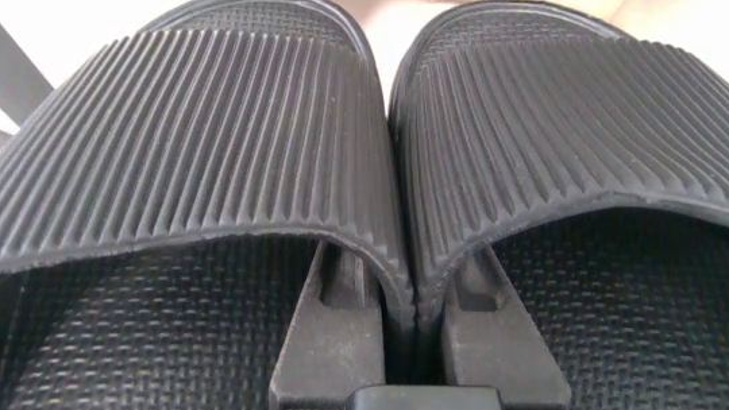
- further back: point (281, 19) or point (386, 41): point (386, 41)
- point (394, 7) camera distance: 22.6 inches
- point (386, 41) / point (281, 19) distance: 16.7 inches
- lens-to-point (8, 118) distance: 27.4 inches
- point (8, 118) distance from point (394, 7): 25.0 inches
